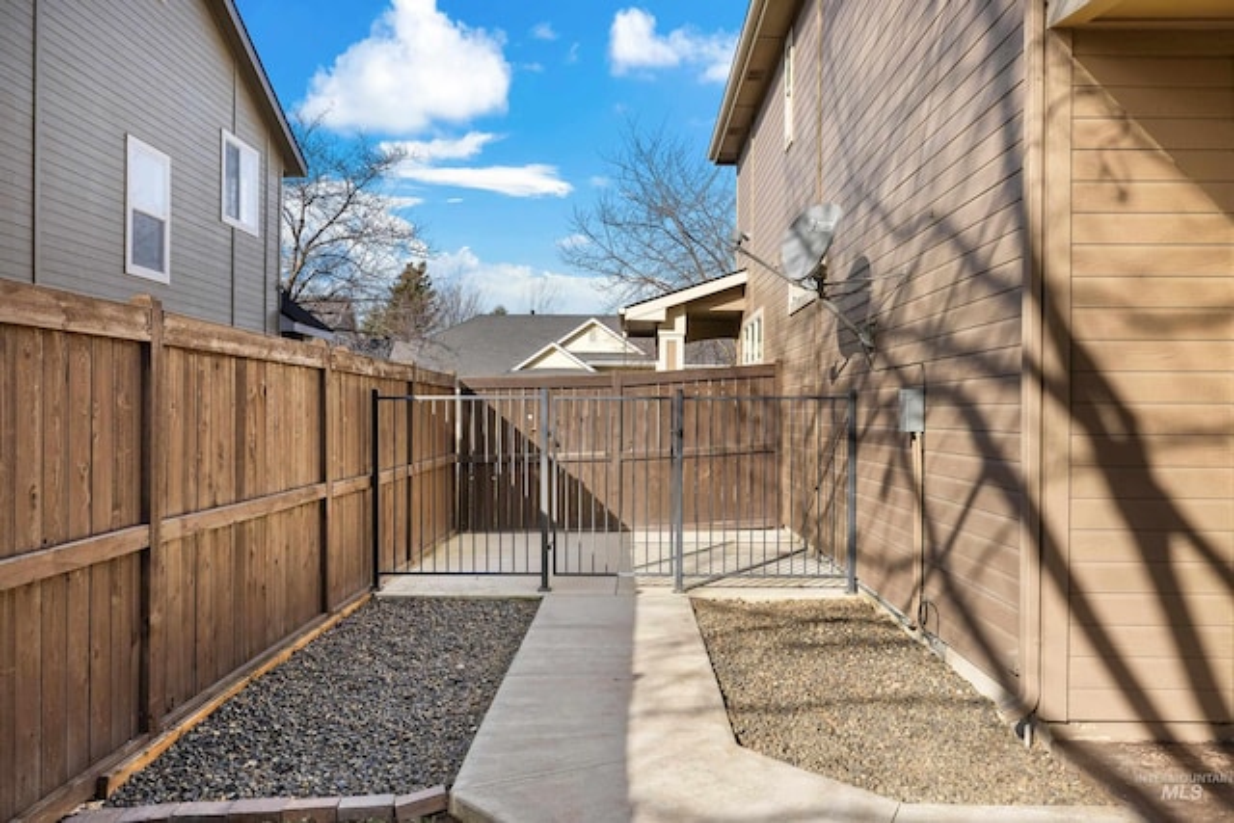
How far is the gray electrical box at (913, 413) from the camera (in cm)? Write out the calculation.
Opposite edges: (913, 387), (912, 433)
Real span ≈ 28.3 cm
Span in the image = √((913 − 912)² + (433 − 387)²) = 46 px
Focal length ≈ 780 px
Distance from the camera = focal length × real span ÷ span in the image = 780 × 28.3 ÷ 46 = 479.9 cm
